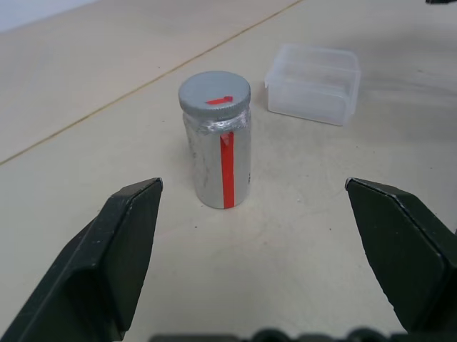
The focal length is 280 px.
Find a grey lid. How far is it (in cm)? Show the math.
Pixel: (210, 85)
Opposite edges: (178, 94), (250, 94)
Size in pixels = 250 - 178 = 72 px
Actual size ≈ 4.8 cm
Depth = focal length · actual size / size in pixels = 280 · 4.8 / 72 = 18.7 cm
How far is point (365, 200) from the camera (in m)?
0.090
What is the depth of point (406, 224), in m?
0.070
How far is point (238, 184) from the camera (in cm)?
22.8
